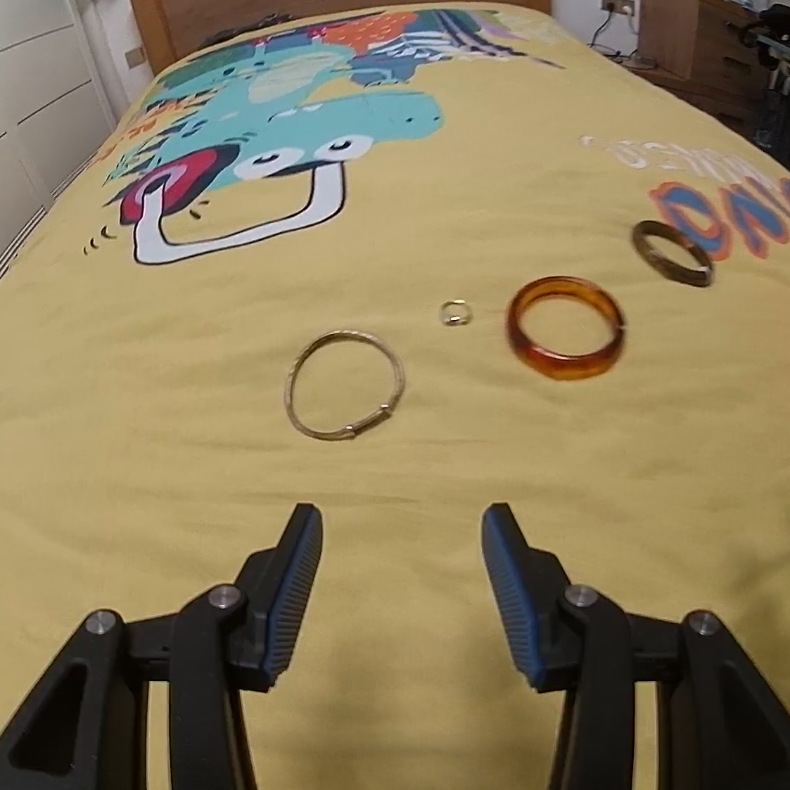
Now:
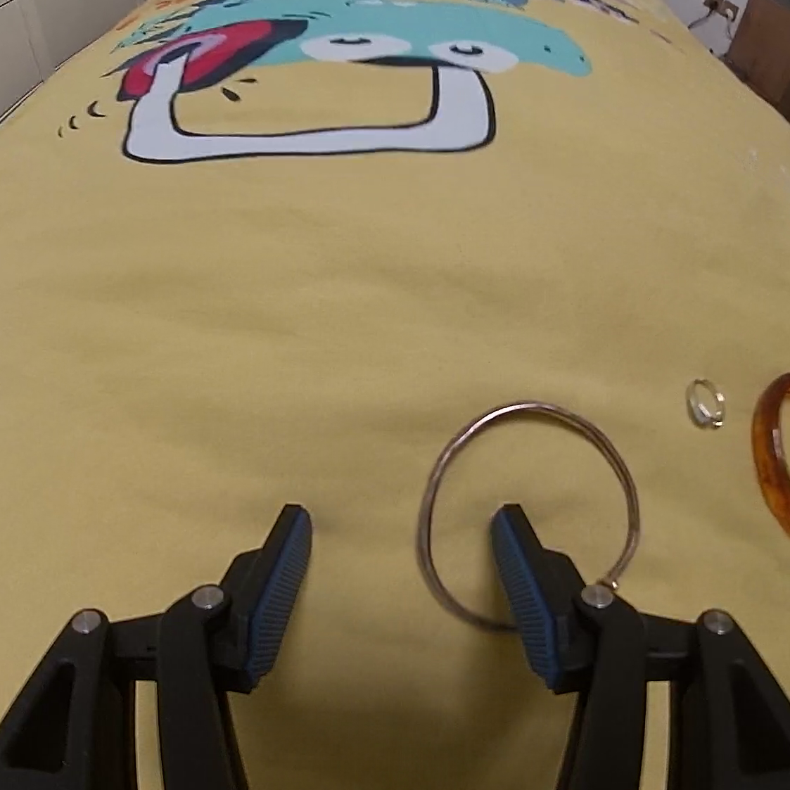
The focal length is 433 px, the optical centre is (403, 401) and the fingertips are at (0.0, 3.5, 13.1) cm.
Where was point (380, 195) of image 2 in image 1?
[274, 258]
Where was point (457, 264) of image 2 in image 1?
[307, 281]
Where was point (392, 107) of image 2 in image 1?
[286, 204]
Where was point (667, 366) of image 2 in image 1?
[425, 299]
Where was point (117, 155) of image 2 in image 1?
[132, 263]
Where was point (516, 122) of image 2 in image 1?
[360, 190]
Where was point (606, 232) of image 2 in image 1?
[397, 240]
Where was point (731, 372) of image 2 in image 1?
[483, 292]
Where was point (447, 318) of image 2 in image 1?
[297, 307]
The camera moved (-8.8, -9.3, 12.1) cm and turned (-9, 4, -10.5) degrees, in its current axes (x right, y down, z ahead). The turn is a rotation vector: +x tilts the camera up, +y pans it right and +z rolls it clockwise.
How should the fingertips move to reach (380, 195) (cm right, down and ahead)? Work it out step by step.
Match in image 1: (274, 258)
Lens distortion: too large to triangulate
Depth by eye ≈ 16.9 cm
Right of the camera ≈ -0.9 cm
Down from the camera ≈ -8.8 cm
From the fingertips = (right, down, depth) − fingertips = (-0.9, -8.8, 16.9) − (0.0, 3.5, 13.1) = (-0.9, -12.3, 3.8) cm
Between the fingers? no
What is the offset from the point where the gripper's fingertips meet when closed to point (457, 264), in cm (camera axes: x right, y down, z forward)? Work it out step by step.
Match in image 1: (307, 281)
Lens distortion: small
Corrected for the turn = (307, 281) rotated by (9, -4, 10.5) degrees = (300, 181)
Disparity in x = 300 − 457 = -157 px
Pixels from centre = 300 − 403 = -103 px
Depth = (focal length × move right − pixels from centre × move ahead) ÷ disparity = (433 × (-8.8) − (-103) × 12.1) ÷ (-157) = (-3810.4 − (-1246.3)) ÷ (-157) = -2564.1 ÷ (-157) = 16.3 cm
Right of the camera ≈ 2.1 cm
Down from the camera ≈ -5.4 cm
From the fingertips = (right, down, depth) − fingertips = (2.1, -5.4, 16.3) − (0.0, 3.5, 13.1) = (2.1, -8.9, 3.2) cm
Between the fingers? no
